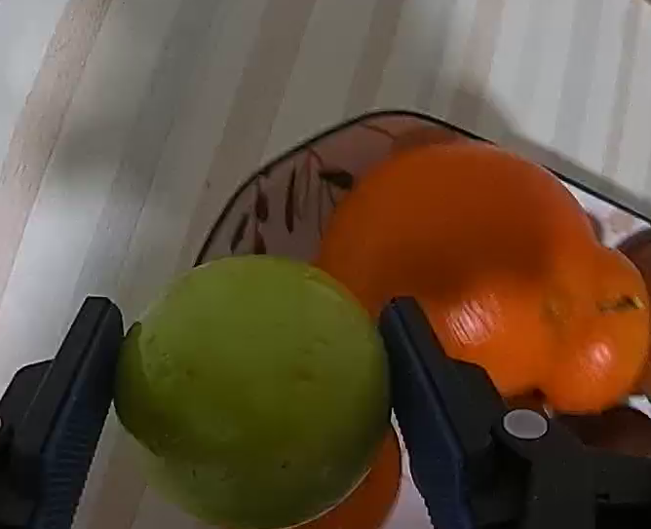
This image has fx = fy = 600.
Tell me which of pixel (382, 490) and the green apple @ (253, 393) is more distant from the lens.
pixel (382, 490)
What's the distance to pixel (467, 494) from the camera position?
7.2 centimetres
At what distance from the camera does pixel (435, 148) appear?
16.0 centimetres
